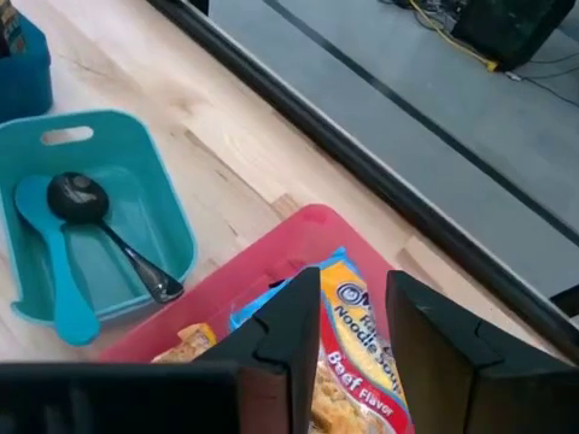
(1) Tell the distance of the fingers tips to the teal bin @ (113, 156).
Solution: 0.286 m
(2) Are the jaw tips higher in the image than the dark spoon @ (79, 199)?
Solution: no
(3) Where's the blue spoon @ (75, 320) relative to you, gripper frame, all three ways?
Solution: left 0.135 m, down 0.062 m, forward 0.071 m
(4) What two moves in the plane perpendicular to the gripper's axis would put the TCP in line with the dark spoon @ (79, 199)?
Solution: left 0.188 m, down 0.032 m
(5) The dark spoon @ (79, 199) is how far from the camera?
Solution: 0.287 m
